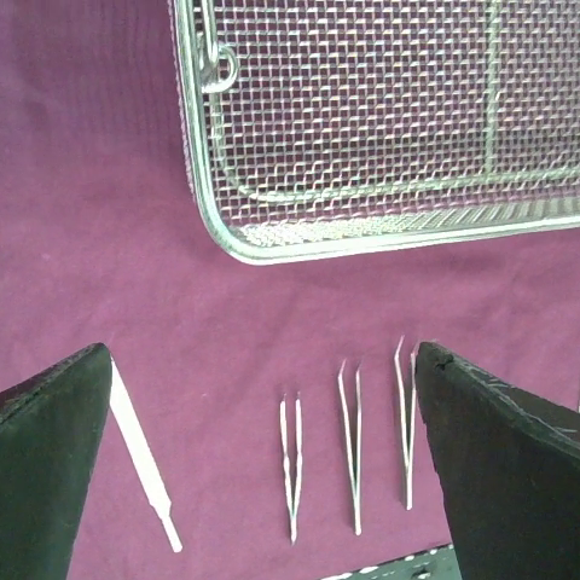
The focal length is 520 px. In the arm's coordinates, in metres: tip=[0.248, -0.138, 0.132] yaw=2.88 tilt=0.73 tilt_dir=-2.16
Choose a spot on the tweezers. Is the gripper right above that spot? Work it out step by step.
Tweezers: pixel (353, 450)
Going straight down, the gripper lands at: (198, 282)
Gap right in the picture ≈ 0.091 m
Gap up in the picture ≈ -0.108 m
Picture right, in the arm's axes = (cos(yaw), sin(yaw)) = (cos(2.88), sin(2.88)) = (-0.966, 0.259)
Picture up, in the arm's axes = (-sin(yaw), cos(yaw)) = (-0.259, -0.966)
Move = gap right · picture right + gap up · picture up = 0.091 · (-0.966, 0.259) + (-0.108) · (-0.259, -0.966) = (-0.060, 0.128) m
Target = tip + move = (0.248, -0.138) + (-0.060, 0.128) = (0.188, -0.010) m
Distance to move = √((-0.060)² + 0.128²) = 0.141 m
Lined up (within 0.02 m)? 0.141 ≥ 0.02, so no
